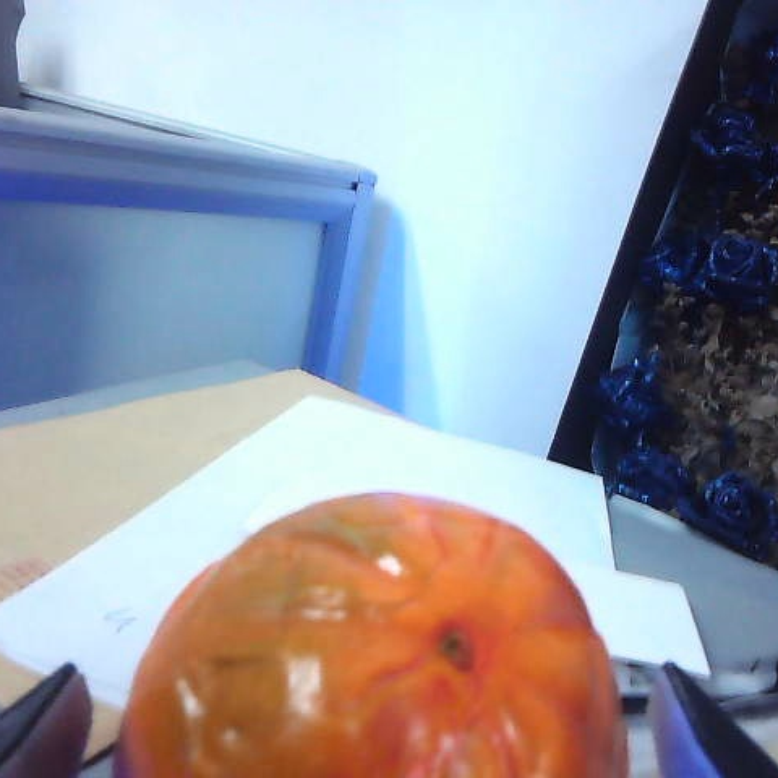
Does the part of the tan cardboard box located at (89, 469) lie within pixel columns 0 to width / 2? yes
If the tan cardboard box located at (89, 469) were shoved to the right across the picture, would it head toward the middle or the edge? the middle
